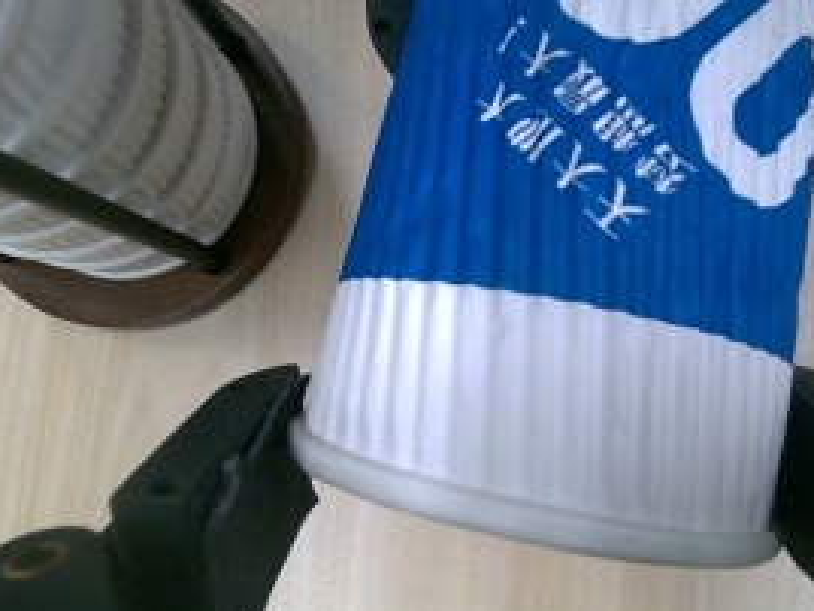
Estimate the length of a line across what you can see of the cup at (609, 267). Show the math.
Actual size ~ 4.7 cm
Edge pixels: (351, 240), (796, 287)
Size in pixels = sqrt((796 - 351)**2 + (287 - 240)**2) = 447 px
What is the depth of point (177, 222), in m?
0.168
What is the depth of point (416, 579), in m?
0.198
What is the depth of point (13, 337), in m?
0.205
